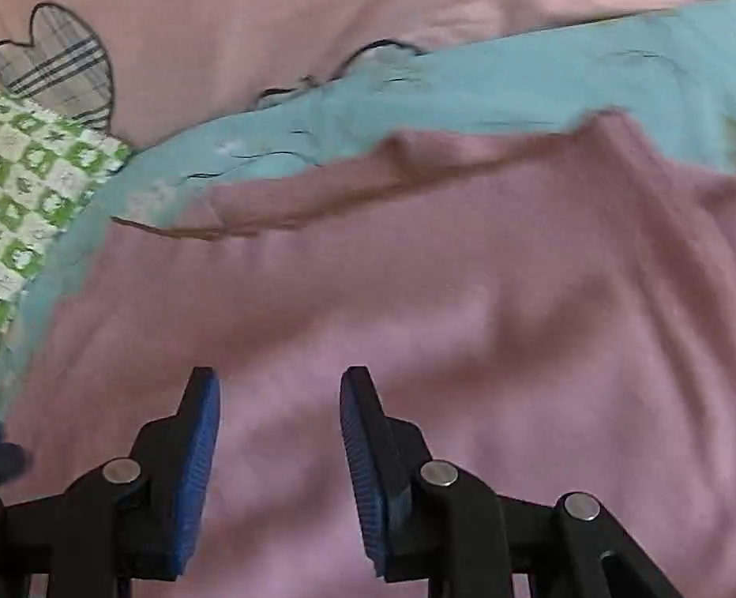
pixel (478, 240) depth (from camera) (cm) = 23.4
the green checked pillow at (14, 225) to pixel (410, 26) straight line (cm) = 47.5
3D dist pixel (272, 428) to pixel (273, 491) (cm) = 3.0
pixel (317, 415) z distance from camera (cm) = 21.3
